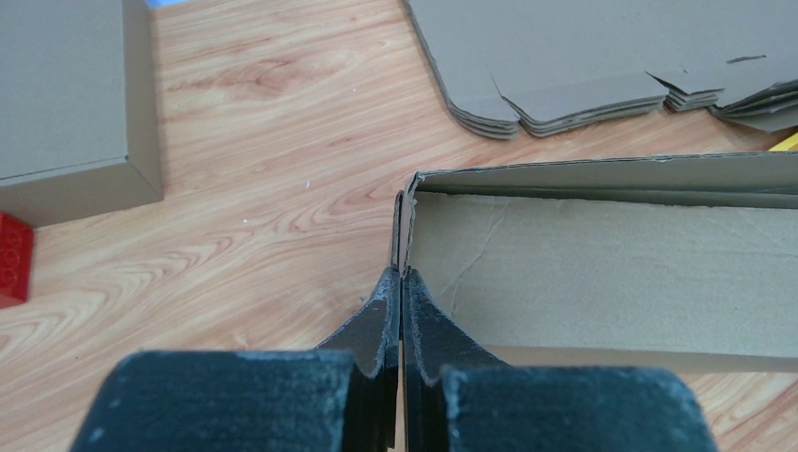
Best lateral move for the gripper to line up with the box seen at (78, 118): left.
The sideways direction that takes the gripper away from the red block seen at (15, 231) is right.
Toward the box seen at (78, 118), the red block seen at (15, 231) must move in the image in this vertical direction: up.
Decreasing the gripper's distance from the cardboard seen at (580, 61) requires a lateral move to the right.
